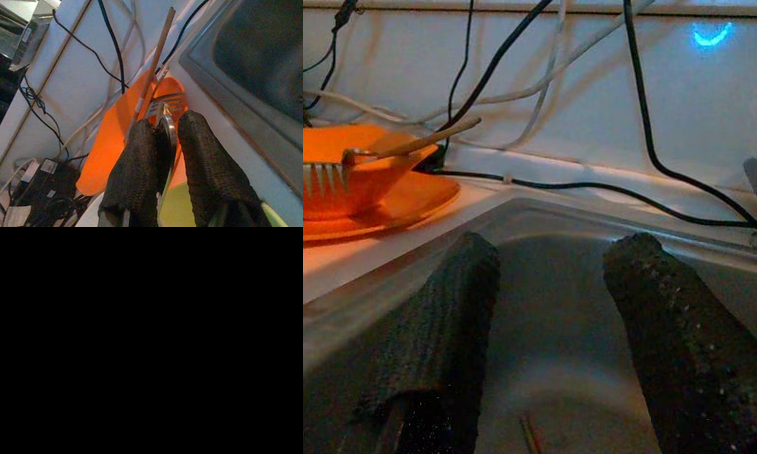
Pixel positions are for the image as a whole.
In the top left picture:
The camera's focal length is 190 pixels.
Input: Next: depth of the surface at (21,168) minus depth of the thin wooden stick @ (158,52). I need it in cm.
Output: The surface at (21,168) is 32.2 centimetres farther back.
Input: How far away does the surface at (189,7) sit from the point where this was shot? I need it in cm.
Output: Close to 38.7 centimetres.
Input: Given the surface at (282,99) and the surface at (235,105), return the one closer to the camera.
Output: The closer one is the surface at (235,105).
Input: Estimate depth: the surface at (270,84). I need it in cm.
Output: Maybe 33.2 centimetres.
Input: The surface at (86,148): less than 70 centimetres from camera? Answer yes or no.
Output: Yes.
